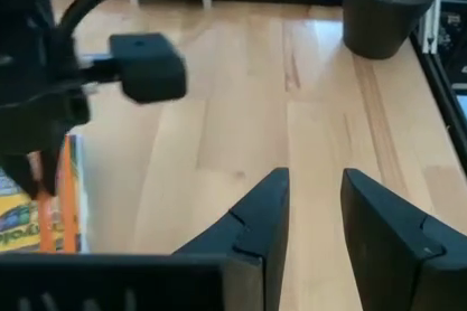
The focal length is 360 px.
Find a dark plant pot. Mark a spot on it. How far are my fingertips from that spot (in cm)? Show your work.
Where the fingertips would meet: at (316, 187), depth: about 11.0 cm
Dark plant pot: at (381, 18), depth: about 43.1 cm
Forward = object depth - fingertip depth = 43.1 - 11.0 = 32.1 cm
Right of the fingertips: about 10.7 cm
Down from the fingertips: about -14.5 cm
Distance = sqrt(forward^2 + right^2 + down^2) = sqrt(32.1^2 + 10.7^2 + (-14.5)^2) = 36.8 cm
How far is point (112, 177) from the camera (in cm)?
34.9
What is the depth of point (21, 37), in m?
0.156
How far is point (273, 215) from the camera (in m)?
0.074
